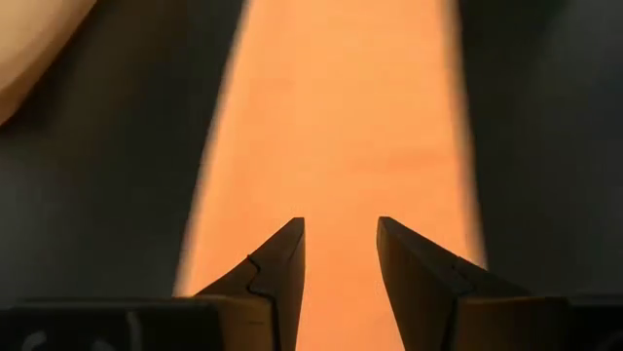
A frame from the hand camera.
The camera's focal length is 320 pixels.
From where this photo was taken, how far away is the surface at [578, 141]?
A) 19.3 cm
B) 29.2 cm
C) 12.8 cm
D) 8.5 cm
A
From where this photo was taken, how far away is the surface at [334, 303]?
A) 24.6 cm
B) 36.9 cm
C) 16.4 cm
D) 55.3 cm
C
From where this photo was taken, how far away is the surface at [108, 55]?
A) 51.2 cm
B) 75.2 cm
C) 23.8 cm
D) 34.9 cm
C
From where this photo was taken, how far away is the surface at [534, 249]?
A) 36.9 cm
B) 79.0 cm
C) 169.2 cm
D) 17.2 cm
D
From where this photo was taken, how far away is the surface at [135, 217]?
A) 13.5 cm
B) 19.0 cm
B
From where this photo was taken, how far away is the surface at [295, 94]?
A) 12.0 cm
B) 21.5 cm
B
